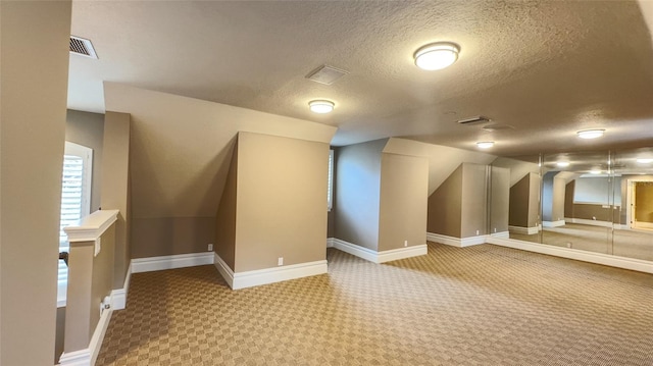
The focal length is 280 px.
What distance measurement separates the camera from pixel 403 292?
13.3 feet

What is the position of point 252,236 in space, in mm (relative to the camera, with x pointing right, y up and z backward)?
(-1091, -783, -4129)

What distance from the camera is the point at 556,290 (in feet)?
14.1

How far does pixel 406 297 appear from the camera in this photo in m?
3.88

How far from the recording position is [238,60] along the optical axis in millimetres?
2248

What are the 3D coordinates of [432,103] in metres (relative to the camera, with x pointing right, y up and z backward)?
(1.21, 0.91, -3.21)

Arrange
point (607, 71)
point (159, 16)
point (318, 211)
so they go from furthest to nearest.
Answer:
1. point (318, 211)
2. point (607, 71)
3. point (159, 16)

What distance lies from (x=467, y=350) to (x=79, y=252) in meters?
3.49

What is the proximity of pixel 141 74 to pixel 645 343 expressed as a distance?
5603mm

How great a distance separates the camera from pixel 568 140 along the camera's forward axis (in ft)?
17.0

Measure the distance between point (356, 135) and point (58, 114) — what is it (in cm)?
451

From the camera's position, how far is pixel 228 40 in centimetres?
194

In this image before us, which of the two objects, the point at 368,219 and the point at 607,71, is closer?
the point at 607,71

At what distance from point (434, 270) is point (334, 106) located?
359 cm

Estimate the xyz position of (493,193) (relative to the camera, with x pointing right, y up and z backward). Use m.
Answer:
(4.70, -0.29, -7.88)

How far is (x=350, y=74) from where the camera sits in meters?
2.46

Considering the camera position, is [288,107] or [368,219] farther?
[368,219]

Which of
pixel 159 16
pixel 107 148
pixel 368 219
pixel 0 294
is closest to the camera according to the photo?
pixel 0 294

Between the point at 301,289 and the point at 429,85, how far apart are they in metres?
3.15

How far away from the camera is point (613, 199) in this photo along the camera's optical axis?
6.08m

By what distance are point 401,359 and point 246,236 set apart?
2.55 meters

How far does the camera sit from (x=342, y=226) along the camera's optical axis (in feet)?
21.2

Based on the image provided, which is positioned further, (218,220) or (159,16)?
(218,220)
